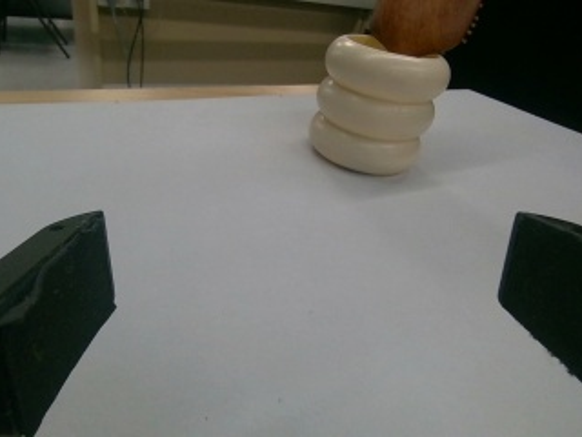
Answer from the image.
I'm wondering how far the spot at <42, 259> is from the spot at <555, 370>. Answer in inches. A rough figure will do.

approximately 9 in

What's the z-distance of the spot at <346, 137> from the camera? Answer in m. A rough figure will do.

approximately 0.34 m

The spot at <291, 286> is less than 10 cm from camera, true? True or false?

false

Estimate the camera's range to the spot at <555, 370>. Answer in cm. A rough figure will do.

approximately 21 cm

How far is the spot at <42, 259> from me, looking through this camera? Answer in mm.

approximately 64 mm

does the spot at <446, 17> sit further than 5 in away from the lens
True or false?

true

